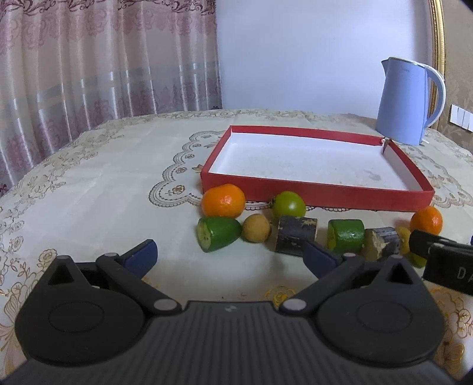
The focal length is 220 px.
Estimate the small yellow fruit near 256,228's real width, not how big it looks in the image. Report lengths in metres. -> Around 0.026 m across.
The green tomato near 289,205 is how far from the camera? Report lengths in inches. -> Somewhere near 8.1 in.
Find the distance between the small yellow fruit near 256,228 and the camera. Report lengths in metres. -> Maybe 0.191 m.
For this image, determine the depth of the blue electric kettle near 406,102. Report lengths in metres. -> The depth is 0.399 m.
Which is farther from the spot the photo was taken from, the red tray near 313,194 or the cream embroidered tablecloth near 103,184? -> Probably the cream embroidered tablecloth.
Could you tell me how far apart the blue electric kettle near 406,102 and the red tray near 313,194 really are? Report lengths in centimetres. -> It comes to 45.7 cm.
